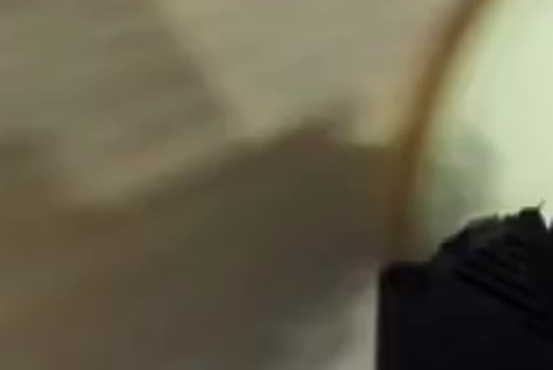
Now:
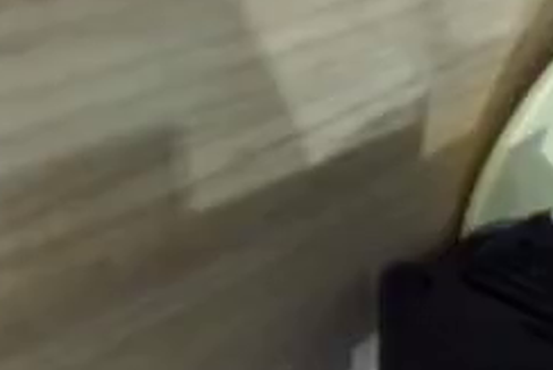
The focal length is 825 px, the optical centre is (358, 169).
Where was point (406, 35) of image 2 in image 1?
[311, 8]
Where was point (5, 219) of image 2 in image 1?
out of view
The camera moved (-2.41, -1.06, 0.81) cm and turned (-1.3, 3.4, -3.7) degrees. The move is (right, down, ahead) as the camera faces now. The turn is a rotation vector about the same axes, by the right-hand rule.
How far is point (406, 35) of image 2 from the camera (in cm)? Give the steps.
Same point in image 1: (311, 8)
Lens distortion: small
Without the rotation = (311, 8) rotated by (1.3, -3.4, 3.7) degrees = (273, -17)
Disparity in x = 273 - 406 = -133 px
Pixels from centre = 273 - 358 = -85 px
Depth = (focal length * move right - pixels from centre * move ahead) / disparity = (825 * (-2.41) - (-85) * 0.81) / (-133) = (-1988.25 - (-68.85)) / (-133) = -1919.4 / (-133) = 14.4 cm
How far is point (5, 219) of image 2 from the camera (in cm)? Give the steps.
Same point in image 1: out of view, so can't triangulate
Depth: about 9.3 cm
